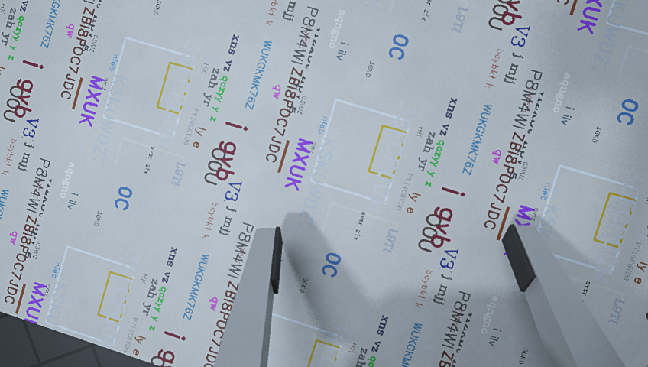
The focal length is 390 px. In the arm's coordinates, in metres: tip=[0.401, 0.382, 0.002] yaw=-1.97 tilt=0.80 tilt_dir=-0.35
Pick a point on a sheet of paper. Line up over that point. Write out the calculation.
Sheet of paper: at (327, 157)
Where the gripper would land if it went straight down: (390, 229)
Error right in the picture ≈ -0.023 m
Error up in the picture ≈ 0.027 m
Picture right, in the arm's axes = (cos(yaw), sin(yaw)) = (cos(-1.97), sin(-1.97)) = (-0.389, -0.921)
Picture up, in the arm's axes = (-sin(yaw), cos(yaw)) = (0.921, -0.389)
Move = error right · picture right + error up · picture up = -0.023 · (-0.389, -0.921) + 0.027 · (0.921, -0.389) = (0.034, 0.011) m
New position = tip + move = (0.401, 0.382) + (0.034, 0.011) = (0.435, 0.393) m
Length of the move = √(0.034² + 0.011²) = 0.036 m
Lined up before the move (within 0.02 m)? 0.036 ≥ 0.02, so no
